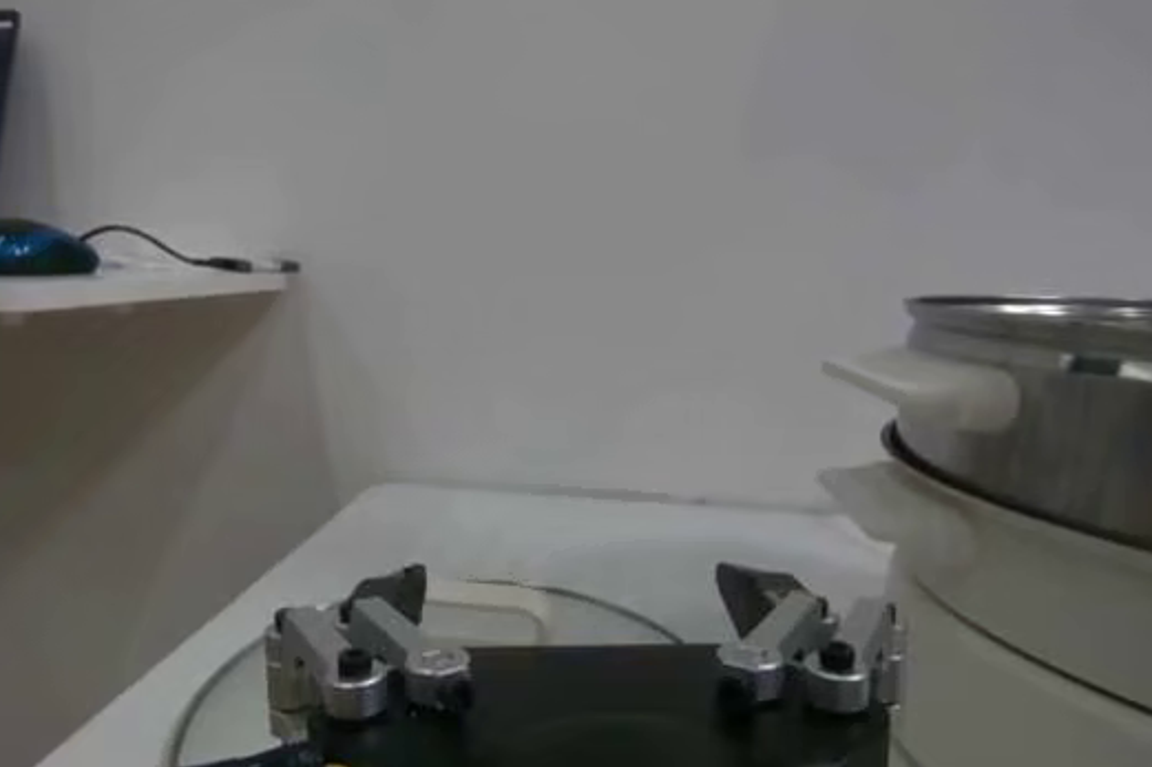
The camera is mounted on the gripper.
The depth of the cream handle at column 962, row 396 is 270 mm.
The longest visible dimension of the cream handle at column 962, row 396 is 83 mm.
